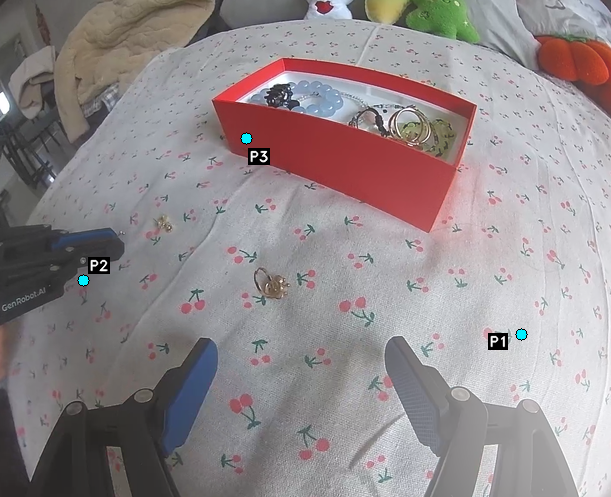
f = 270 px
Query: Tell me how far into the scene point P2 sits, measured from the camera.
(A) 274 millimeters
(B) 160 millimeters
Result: B
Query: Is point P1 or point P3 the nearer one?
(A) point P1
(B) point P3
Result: A
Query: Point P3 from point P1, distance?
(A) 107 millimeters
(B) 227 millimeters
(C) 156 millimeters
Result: B
